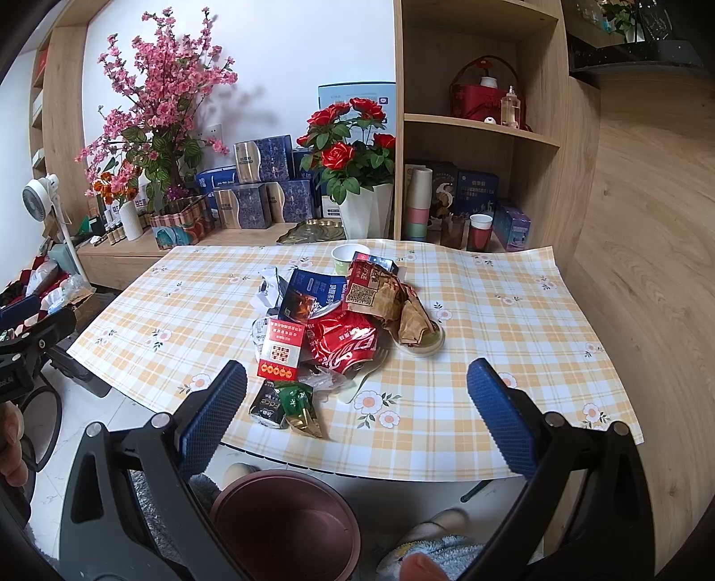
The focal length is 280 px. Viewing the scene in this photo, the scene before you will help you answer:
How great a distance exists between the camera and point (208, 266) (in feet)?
2.249

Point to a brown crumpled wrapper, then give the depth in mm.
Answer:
[402, 309], 405 mm

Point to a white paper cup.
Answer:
[349, 257]

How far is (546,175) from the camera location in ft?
1.912

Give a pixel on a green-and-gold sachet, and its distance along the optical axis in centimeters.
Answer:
(300, 409), 32.3 centimeters

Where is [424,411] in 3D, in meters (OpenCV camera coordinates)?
(0.090, 0.169, 0.339)

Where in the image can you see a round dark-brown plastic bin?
(286, 528)

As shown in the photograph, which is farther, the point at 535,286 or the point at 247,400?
the point at 535,286

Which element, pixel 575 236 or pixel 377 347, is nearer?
pixel 377 347

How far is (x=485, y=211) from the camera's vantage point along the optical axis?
889mm

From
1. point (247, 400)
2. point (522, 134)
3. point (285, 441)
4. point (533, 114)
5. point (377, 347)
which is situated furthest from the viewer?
point (533, 114)

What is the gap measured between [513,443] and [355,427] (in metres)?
0.292

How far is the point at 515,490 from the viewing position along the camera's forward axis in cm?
54.9

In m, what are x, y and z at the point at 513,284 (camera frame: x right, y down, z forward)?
(0.370, -0.006, 0.584)

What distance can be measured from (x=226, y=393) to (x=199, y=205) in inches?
41.04

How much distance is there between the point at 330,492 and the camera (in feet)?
1.205

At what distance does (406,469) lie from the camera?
27.1 cm

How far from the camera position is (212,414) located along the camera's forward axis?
77 mm

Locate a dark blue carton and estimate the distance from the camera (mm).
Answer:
(315,286), 489 mm

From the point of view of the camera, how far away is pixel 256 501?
39.2cm

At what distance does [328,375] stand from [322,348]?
50 mm

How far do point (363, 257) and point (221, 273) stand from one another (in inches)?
15.07

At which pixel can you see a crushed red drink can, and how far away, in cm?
[346,342], 39.3 cm
